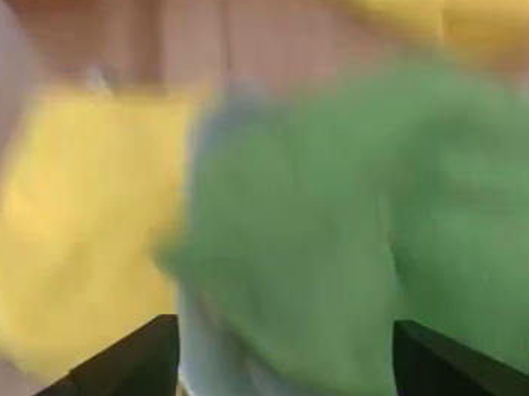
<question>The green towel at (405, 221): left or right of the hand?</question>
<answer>Should be right.</answer>
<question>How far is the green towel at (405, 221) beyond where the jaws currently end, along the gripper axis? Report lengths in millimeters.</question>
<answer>Around 73 mm to go.</answer>
